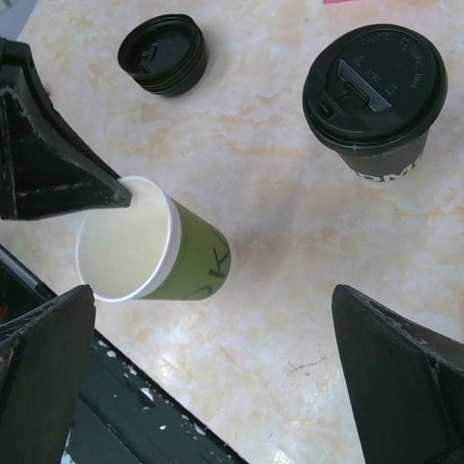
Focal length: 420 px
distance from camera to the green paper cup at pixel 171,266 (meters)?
It's about 0.273 m away.

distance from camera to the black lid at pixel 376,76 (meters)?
It's about 0.264 m away.

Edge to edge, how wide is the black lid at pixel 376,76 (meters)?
Just about 0.085 m.

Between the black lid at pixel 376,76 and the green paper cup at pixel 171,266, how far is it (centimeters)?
Best guess: 17.9 cm.

